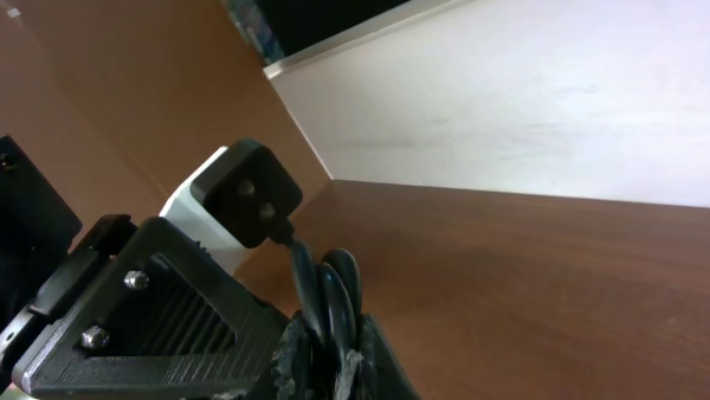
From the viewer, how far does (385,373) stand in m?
0.065

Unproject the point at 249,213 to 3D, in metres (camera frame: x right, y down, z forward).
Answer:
(-0.055, 0.007, 0.198)

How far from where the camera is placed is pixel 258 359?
10.5 centimetres

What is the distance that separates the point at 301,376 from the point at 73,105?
3.172ft

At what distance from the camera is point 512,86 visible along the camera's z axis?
60.4 cm

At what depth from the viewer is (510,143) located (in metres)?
0.678

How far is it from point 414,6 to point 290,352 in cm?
68.0

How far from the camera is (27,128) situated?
2.460 ft

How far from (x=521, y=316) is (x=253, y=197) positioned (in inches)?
18.32

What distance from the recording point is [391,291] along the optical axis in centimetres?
69.6

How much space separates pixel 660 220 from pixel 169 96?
3.250 feet

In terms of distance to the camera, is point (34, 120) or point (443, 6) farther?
point (34, 120)

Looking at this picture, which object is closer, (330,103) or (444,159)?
(444,159)

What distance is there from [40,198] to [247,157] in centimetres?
10.8

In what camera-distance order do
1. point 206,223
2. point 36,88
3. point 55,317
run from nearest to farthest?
1. point 55,317
2. point 206,223
3. point 36,88

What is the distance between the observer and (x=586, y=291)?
51.5 centimetres

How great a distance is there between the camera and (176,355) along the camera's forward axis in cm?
11.1

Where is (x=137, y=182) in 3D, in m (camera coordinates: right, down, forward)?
(-0.511, -0.040, 0.885)

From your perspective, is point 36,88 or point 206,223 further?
point 36,88

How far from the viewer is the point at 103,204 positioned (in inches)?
33.30

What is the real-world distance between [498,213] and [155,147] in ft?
2.564

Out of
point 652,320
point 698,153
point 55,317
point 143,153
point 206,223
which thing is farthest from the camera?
point 143,153

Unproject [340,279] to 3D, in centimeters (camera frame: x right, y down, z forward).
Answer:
(-0.4, 1.9, 9.4)
